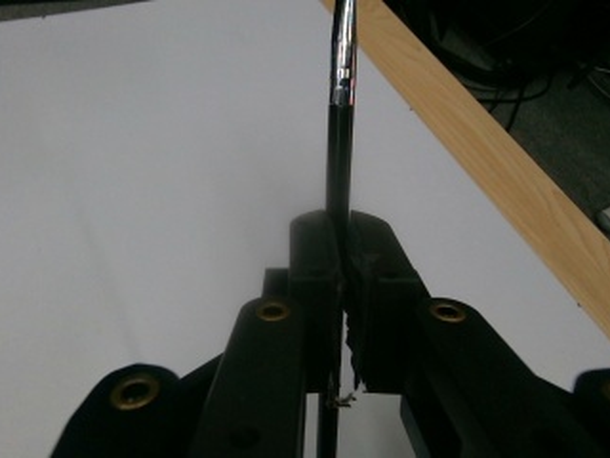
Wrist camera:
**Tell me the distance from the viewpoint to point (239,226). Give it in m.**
~0.273 metres

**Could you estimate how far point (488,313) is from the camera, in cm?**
~27.6 centimetres

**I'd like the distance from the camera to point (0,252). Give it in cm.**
~23.4 centimetres

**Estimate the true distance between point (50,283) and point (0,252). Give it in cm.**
~3.6 centimetres

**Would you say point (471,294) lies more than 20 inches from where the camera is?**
no

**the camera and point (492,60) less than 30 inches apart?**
no

